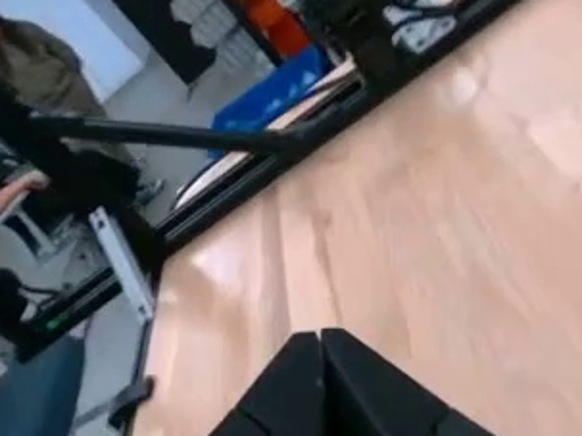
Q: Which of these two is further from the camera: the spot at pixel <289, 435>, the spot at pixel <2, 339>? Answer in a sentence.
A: Measured from the camera, the farther of the spot at pixel <289, 435> and the spot at pixel <2, 339> is the spot at pixel <2, 339>.
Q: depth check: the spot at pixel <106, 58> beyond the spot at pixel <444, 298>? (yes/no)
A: Yes.
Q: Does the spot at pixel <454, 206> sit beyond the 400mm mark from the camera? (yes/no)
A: Yes.
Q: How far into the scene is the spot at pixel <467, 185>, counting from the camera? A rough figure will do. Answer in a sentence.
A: In camera coordinates, the spot at pixel <467, 185> has a depth of 501mm.
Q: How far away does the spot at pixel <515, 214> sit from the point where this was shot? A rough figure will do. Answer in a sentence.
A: By my estimate, the spot at pixel <515, 214> is 442mm from the camera.
